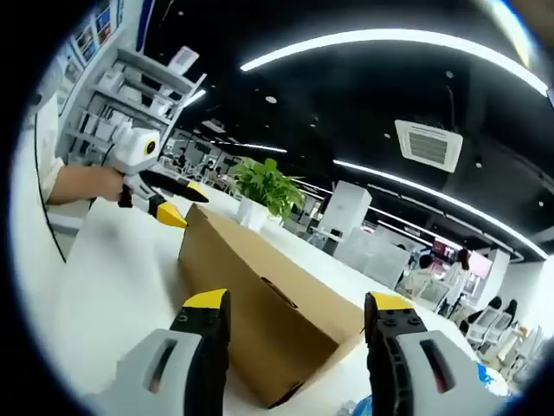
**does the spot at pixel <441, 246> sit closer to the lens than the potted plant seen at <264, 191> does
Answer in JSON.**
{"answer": false}

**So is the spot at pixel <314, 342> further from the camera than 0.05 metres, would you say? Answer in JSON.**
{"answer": true}

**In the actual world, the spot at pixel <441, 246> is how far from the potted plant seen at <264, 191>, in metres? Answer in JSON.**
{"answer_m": 3.41}

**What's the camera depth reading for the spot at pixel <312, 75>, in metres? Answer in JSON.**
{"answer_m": 2.07}

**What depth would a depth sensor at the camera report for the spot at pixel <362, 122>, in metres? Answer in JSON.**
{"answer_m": 2.62}

